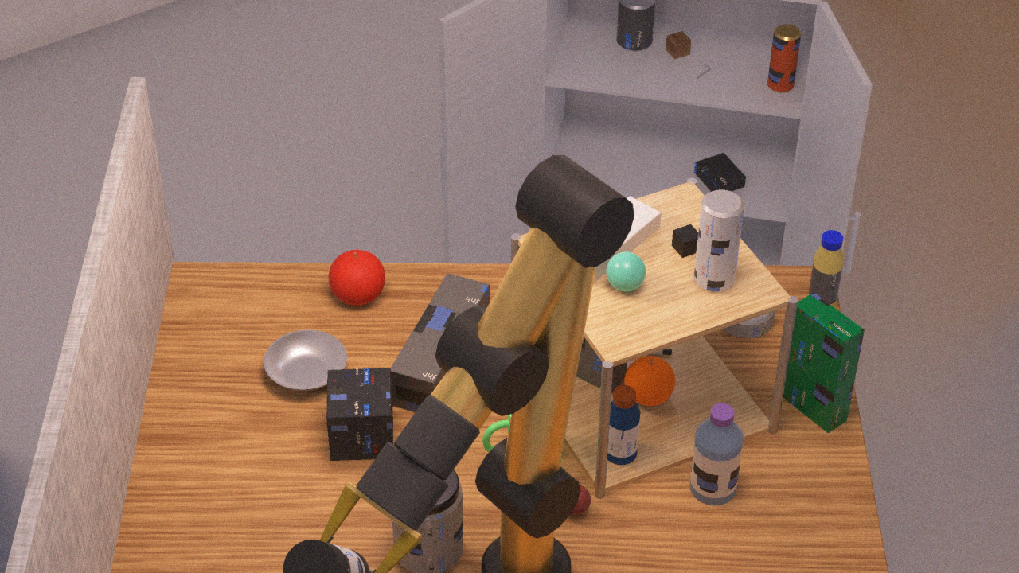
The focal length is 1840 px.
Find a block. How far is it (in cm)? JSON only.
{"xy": [685, 240], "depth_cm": 238.5}
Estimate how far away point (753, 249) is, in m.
4.124
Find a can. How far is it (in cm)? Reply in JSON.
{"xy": [718, 240], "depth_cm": 228.9}
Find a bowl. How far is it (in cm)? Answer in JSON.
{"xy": [304, 359], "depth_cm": 260.5}
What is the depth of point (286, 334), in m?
2.608
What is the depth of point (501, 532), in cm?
224.8
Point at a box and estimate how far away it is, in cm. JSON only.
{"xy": [359, 412], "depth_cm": 242.0}
